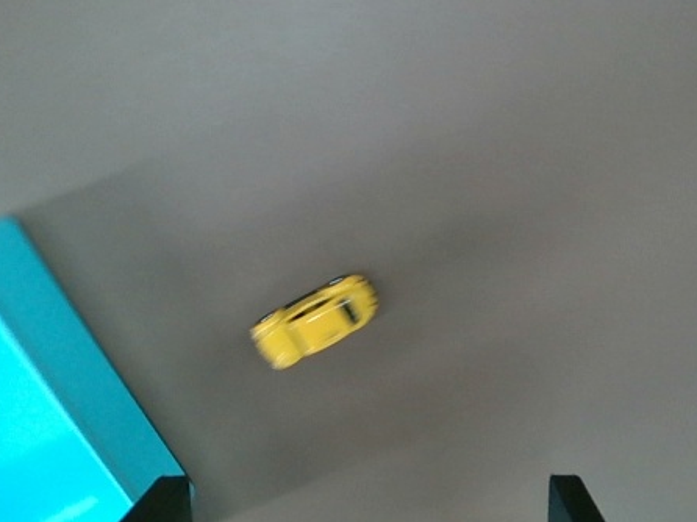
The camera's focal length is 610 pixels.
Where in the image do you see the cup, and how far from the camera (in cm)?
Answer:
This photo doesn't show any cup.
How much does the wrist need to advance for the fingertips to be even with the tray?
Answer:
About 32.8 centimetres along the axis.
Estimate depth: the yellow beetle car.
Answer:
Looks like 49.9 centimetres.
